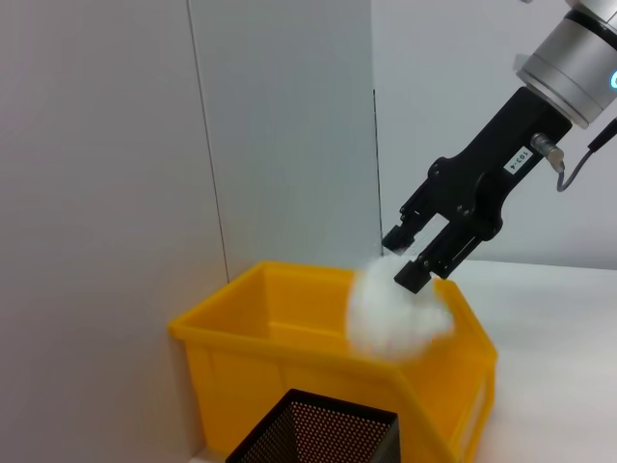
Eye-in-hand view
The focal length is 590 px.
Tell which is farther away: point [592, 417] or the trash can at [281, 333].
trash can at [281, 333]
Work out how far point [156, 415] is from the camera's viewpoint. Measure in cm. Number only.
44.0
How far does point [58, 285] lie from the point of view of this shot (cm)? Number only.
35.4
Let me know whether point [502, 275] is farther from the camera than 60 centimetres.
yes
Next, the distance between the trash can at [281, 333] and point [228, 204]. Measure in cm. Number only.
13.6
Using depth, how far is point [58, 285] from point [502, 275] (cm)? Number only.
58.4
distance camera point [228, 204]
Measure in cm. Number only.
50.9
